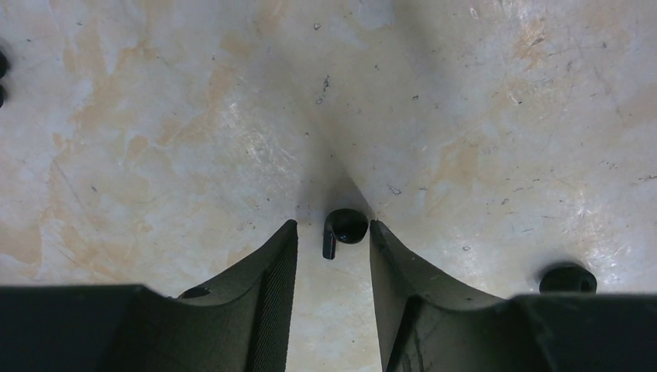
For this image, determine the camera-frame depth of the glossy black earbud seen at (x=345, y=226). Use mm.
Roughly 149 mm

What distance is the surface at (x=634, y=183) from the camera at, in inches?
Roughly 5.3 in

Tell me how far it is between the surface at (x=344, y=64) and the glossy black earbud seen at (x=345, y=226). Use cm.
Roughly 6.8 cm

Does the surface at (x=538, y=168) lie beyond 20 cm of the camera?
No

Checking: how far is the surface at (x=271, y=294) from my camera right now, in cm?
Roughly 7.8 cm

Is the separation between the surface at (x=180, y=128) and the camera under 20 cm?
Yes

